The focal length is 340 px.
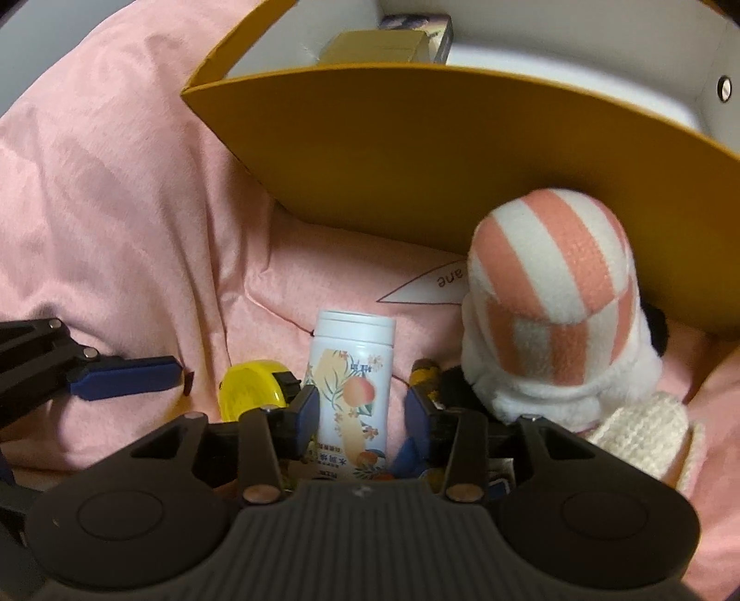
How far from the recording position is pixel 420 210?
13.7 cm

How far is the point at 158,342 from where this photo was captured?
0.432ft

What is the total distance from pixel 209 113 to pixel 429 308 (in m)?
0.13

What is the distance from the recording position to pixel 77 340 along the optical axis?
100 millimetres

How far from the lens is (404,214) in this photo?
145mm

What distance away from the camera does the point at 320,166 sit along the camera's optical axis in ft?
0.42

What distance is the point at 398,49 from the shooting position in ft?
0.47

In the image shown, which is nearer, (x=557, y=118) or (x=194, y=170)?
(x=557, y=118)

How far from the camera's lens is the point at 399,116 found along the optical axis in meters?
0.09

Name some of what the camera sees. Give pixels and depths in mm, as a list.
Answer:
- upright white bottle [354,393]: 142 mm
- striped plush toy [555,319]: 71 mm

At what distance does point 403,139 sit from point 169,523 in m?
0.11

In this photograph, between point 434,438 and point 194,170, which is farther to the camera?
point 194,170

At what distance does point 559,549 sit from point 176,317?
15.7 centimetres

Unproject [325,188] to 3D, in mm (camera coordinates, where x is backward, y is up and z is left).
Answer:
(-144, 53, 18)

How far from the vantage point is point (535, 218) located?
7.4cm

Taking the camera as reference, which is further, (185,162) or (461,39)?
(461,39)

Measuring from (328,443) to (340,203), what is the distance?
0.11 metres

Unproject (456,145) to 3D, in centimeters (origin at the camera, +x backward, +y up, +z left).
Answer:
(-9.2, 4.9, -2.7)
